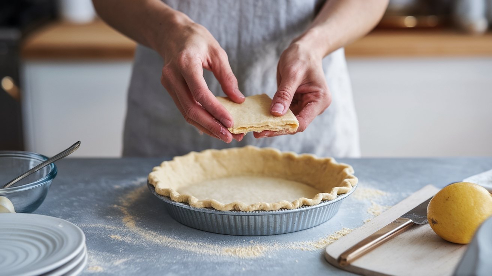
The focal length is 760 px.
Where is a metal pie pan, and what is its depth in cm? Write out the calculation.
Location: (252, 218)
Edge pixels: (169, 213), (331, 216)
Span in the image = √((331 - 169)² + (216 - 213)²) = 162 px
Physical span ≈ 17.7 cm
Distance = focal length · physical span / span in the image = 760 · 17.7 / 162 = 83.0 cm
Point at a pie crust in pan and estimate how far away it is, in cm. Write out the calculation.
Location: (251, 179)
Edge pixels: (148, 179), (356, 179)
Span in the image = 356 - 148 = 208 px
Physical span ≈ 26.7 cm
Distance = focal length · physical span / span in the image = 760 · 26.7 / 208 = 97.6 cm
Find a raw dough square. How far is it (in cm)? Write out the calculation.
Location: (257, 115)
Edge pixels: (217, 98), (299, 124)
Span in the image = √((299 - 217)² + (124 - 98)²) = 86 px
Physical span ≈ 10.0 cm
Distance = focal length · physical span / span in the image = 760 · 10.0 / 86 = 88.4 cm
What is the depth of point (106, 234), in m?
0.840
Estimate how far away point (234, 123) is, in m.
0.878
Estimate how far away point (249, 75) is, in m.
1.133
